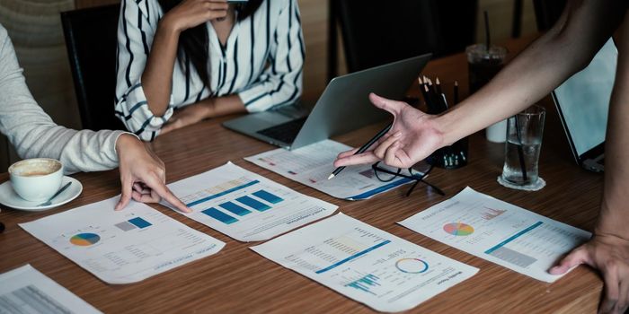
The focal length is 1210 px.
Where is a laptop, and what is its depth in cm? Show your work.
Pixel: (332, 106)
Endpoints: (232, 129), (429, 57)
Size in the image = √((429 − 232)² + (129 − 57)²) = 210 px
True size ≈ 37.4 cm
Depth = focal length × true size ÷ size in the image = 1210 × 37.4 ÷ 210 = 215.5 cm
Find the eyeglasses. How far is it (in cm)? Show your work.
Pixel: (399, 173)
Endpoints: (371, 168), (445, 193)
Size in the image = √((445 − 371)² + (193 − 168)²) = 78 px
True size ≈ 12.8 cm
Depth = focal length × true size ÷ size in the image = 1210 × 12.8 ÷ 78 = 198.6 cm
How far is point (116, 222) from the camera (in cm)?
181.4
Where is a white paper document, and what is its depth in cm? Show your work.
Pixel: (122, 239)
Endpoints: (20, 225), (217, 250)
Size in the image = √((217 − 20)² + (250 − 225)²) = 199 px
True size ≈ 29.1 cm
Depth = focal length × true size ÷ size in the image = 1210 × 29.1 ÷ 199 = 176.9 cm
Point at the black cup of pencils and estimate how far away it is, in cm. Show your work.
Pixel: (438, 108)
Endpoints: (430, 79), (454, 168)
Size in the image = √((454 − 430)² + (168 − 79)²) = 92 px
True size ≈ 15.4 cm
Depth = focal length × true size ÷ size in the image = 1210 × 15.4 ÷ 92 = 202.5 cm
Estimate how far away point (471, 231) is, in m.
1.799
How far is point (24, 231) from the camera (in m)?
1.789
